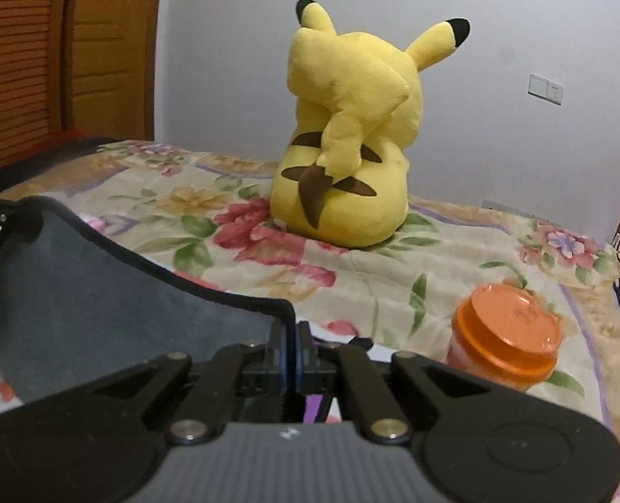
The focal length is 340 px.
### Less than 24 centimetres from the camera: is that where the orange-lidded jar located at (503,339) is?
yes

### So which is further, the point at (218,104) or the point at (284,250)? Tell me briefly.
The point at (218,104) lies farther out.

### The orange-lidded jar located at (503,339) and the point at (222,399): distance? Answer in centimetres. Roughly is fine. Tell me briefly.
Close to 17 centimetres.

